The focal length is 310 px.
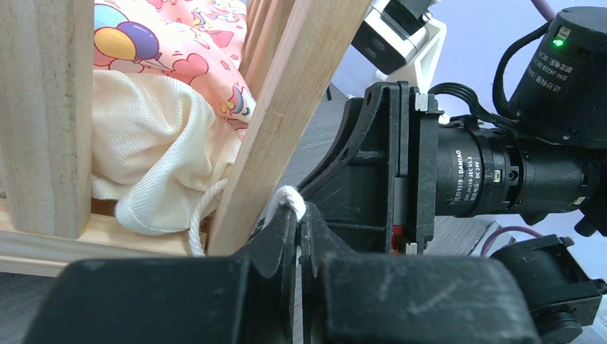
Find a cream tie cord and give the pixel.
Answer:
(292, 197)

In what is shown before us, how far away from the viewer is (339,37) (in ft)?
0.303

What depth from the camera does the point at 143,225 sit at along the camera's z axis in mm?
142

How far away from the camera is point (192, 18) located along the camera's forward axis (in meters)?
0.225

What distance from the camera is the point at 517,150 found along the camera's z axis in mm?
178

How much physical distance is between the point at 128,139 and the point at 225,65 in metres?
0.060

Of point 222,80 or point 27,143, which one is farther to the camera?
point 222,80

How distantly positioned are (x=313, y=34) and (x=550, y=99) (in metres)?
0.144

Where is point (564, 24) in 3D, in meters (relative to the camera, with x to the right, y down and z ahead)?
(0.125, -0.072, 0.147)

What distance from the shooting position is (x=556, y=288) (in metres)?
0.280

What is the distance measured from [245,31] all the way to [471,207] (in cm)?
22.6

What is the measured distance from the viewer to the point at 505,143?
179mm

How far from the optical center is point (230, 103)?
15.3cm

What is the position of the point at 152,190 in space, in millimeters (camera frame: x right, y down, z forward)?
(-66, 8, 136)

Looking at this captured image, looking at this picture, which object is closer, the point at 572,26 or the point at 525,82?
the point at 572,26

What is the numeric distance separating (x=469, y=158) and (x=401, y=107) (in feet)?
0.172

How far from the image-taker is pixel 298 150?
494 mm

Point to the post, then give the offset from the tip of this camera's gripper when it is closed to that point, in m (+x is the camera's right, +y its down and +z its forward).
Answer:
[279, 107], offset (-0.006, -0.041, -0.042)

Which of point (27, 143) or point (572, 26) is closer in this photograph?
point (27, 143)
